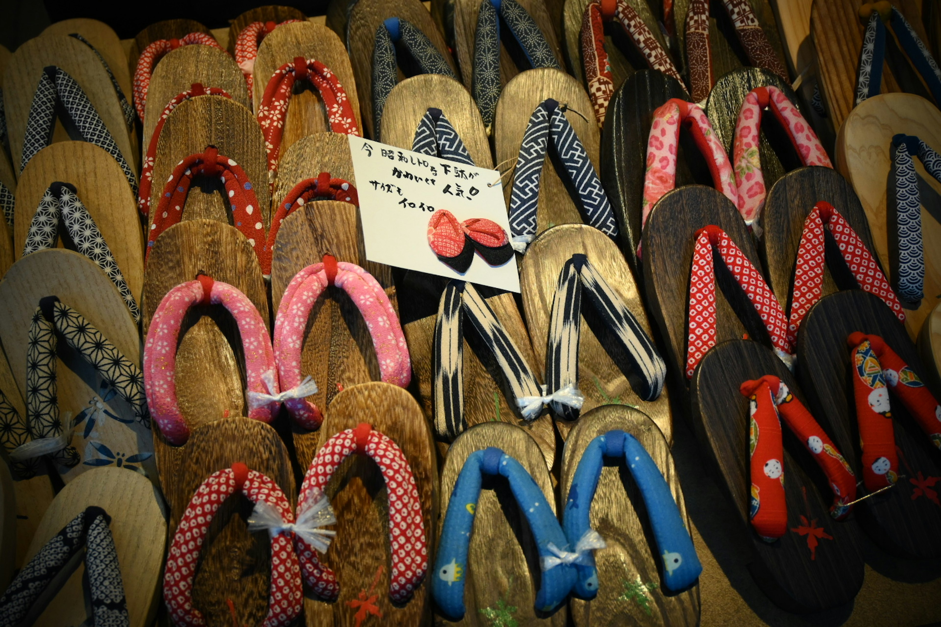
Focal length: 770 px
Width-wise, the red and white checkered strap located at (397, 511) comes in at four inches.
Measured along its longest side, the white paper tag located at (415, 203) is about seven inches.
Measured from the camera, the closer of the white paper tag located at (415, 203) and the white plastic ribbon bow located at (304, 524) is the white plastic ribbon bow.
